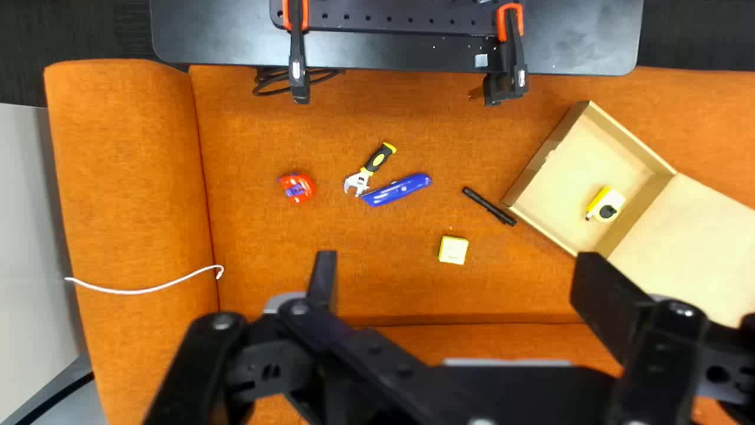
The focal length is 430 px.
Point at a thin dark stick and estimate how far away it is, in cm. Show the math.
Pixel: (489, 206)
Opposite edges: (463, 187), (514, 225)
Size in pixels = √((514 − 463)² + (225 − 187)²) = 64 px
True size ≈ 13.3 cm
Depth = focal length × true size / size in pixels = 430 × 13.3 / 64 = 89.4 cm
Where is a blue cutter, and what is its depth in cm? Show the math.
Pixel: (397, 189)
Opposite edges: (367, 203), (429, 176)
Size in pixels = √((429 − 367)² + (203 − 176)²) = 68 px
True size ≈ 13.5 cm
Depth = focal length × true size / size in pixels = 430 × 13.5 / 68 = 85.4 cm
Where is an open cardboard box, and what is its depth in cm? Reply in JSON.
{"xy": [613, 154], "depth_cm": 88.5}
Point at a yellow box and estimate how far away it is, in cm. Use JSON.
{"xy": [453, 250], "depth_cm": 89.8}
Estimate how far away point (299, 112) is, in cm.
84.0
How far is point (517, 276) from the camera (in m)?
0.934
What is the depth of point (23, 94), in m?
1.303
